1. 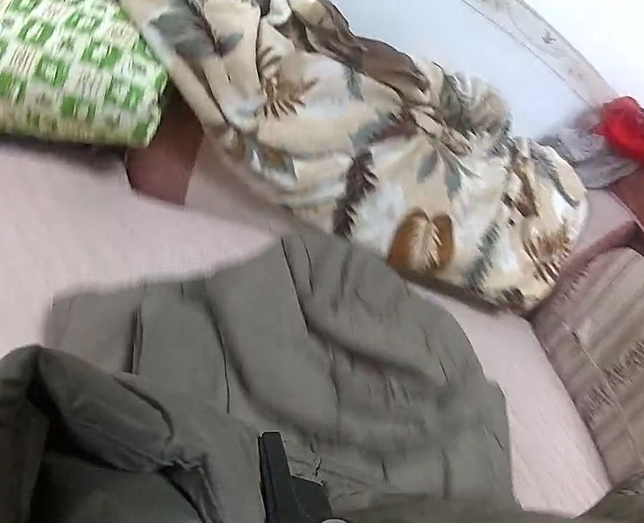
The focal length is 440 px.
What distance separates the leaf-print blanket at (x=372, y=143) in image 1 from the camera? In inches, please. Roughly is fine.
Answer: The camera is separated from the leaf-print blanket at (x=372, y=143) in image 1 by 26 inches.
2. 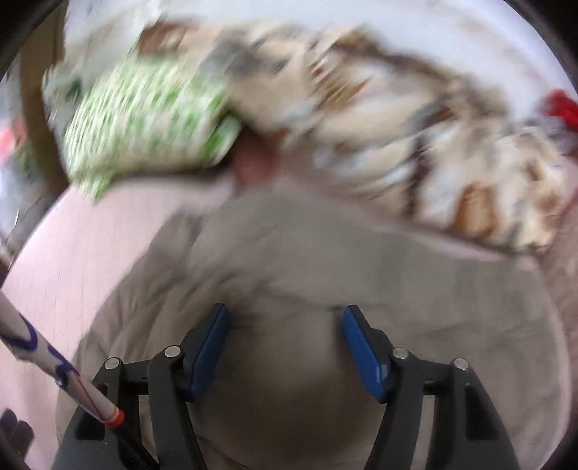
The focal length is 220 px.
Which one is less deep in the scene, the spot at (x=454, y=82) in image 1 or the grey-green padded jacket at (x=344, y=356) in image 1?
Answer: Looking at the spot at (x=454, y=82) in image 1 and the grey-green padded jacket at (x=344, y=356) in image 1, the camera sits closer to the grey-green padded jacket at (x=344, y=356) in image 1.
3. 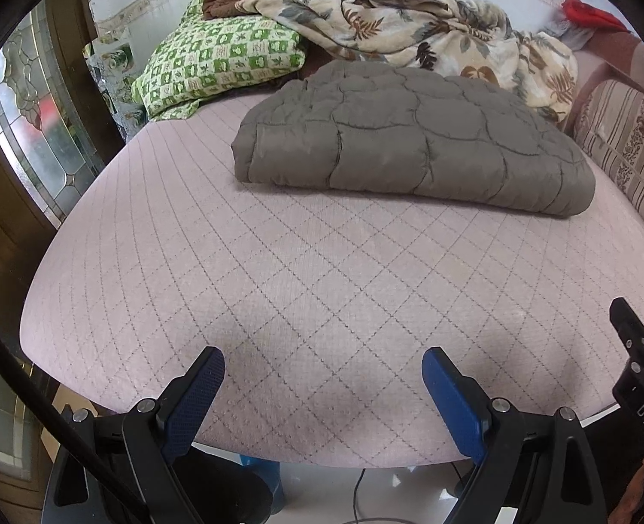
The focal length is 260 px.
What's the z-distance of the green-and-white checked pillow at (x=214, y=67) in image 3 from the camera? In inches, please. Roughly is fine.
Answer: The green-and-white checked pillow at (x=214, y=67) in image 3 has a depth from the camera of 19 inches.
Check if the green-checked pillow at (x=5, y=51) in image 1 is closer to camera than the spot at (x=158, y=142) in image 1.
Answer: yes
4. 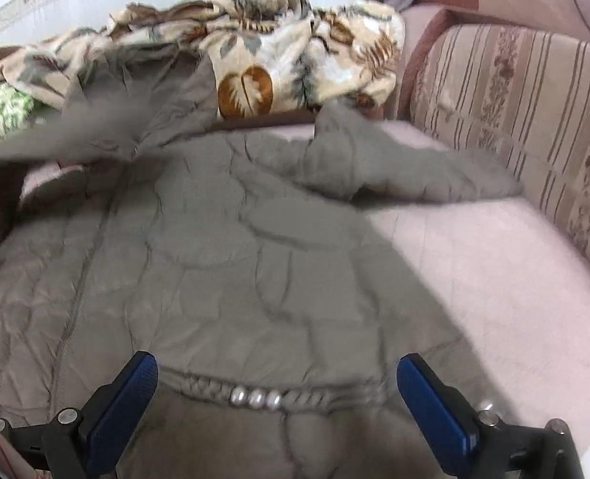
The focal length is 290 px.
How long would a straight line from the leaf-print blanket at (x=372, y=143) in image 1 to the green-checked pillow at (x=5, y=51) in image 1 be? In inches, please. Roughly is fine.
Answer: The straight-line distance between the leaf-print blanket at (x=372, y=143) in image 1 and the green-checked pillow at (x=5, y=51) in image 1 is 21 inches.
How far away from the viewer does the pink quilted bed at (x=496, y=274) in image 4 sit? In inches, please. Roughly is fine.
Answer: Along the camera's viewing axis, the pink quilted bed at (x=496, y=274) in image 4 is 10 inches out.
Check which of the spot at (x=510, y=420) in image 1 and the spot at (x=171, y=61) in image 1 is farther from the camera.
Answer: Of the spot at (x=510, y=420) in image 1 and the spot at (x=171, y=61) in image 1, the more distant from the viewpoint is the spot at (x=510, y=420) in image 1.
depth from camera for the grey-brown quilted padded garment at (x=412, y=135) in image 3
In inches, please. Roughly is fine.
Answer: The grey-brown quilted padded garment at (x=412, y=135) in image 3 sits 10 inches from the camera.
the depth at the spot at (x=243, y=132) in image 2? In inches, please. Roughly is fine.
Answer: Measured from the camera, the spot at (x=243, y=132) in image 2 is 13 inches away.
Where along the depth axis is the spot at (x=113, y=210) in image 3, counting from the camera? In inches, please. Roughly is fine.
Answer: Seen from the camera, the spot at (x=113, y=210) in image 3 lies at a depth of 14 inches.
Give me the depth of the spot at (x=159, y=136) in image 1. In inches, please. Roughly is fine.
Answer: From where the picture was taken, the spot at (x=159, y=136) in image 1 is about 23 inches away.
